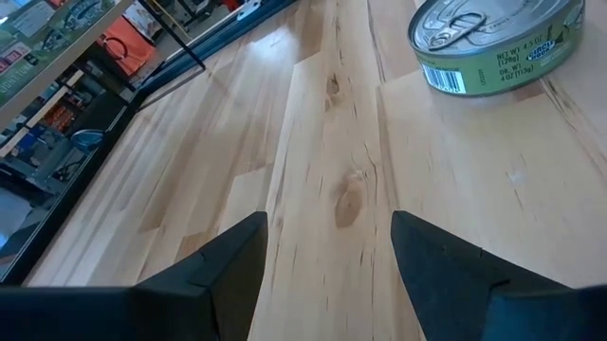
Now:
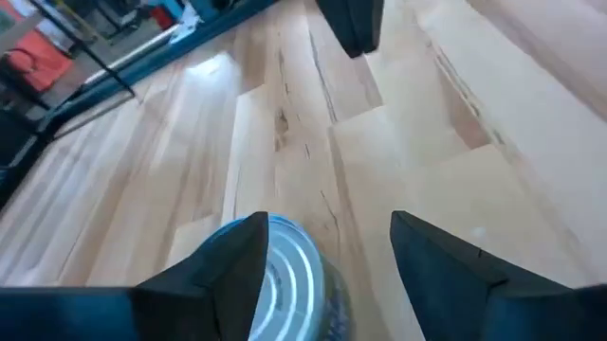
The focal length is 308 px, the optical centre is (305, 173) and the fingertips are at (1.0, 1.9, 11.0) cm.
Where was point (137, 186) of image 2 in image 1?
[204, 145]
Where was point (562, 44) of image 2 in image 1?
out of view
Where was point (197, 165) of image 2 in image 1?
[255, 125]
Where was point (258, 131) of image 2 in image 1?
[311, 94]
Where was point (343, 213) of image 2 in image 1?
[383, 162]
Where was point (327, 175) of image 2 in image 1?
[371, 129]
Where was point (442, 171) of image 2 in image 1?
[487, 122]
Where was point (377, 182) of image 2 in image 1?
[418, 134]
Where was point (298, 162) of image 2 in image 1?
[345, 119]
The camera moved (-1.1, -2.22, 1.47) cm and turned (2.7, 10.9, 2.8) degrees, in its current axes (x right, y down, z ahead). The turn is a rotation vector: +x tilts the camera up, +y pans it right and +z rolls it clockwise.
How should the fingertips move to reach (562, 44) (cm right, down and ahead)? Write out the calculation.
In image 1: out of view, so can't triangulate
Depth by eye: about 17.9 cm
Right of the camera: about 15.2 cm
Down from the camera: about -7.6 cm
From the fingertips = (right, down, depth) - fingertips = (15.2, -7.6, 17.9) - (1.0, 1.9, 11.0) = (14.2, -9.5, 6.9) cm
Would the fingertips close on that exact spot? no
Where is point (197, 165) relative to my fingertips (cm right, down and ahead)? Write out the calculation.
In image 1: (255, 125)
Lens distortion: small
With the camera's turn undone = (255, 125) rotated by (-2.7, -10.9, -2.8) degrees = (191, 142)
Shift in y = 142 - 165 = -23 px
Pixels from centre = 142 - 173 = -31 px
Depth = (focal length * move down - pixels from centre * move ahead) / shift = (308 * (-2.22) - (-31) * 1.47) / (-23) = (-683.76 - (-45.57)) / (-23) = -638.19 / (-23) = 27.7 cm
Right of the camera = (x - centre x) * depth / focal length = (197 - 305) * 27.7 / 308 = -9.7 cm
Down from the camera = (y - centre y) * depth / focal length = (165 - 173) * 27.7 / 308 = -0.7 cm
From the fingertips = (right, down, depth) - fingertips = (-9.7, -0.7, 27.7) - (1.0, 1.9, 11.0) = (-10.7, -2.6, 16.7) cm
Would the fingertips close on that exact spot? no
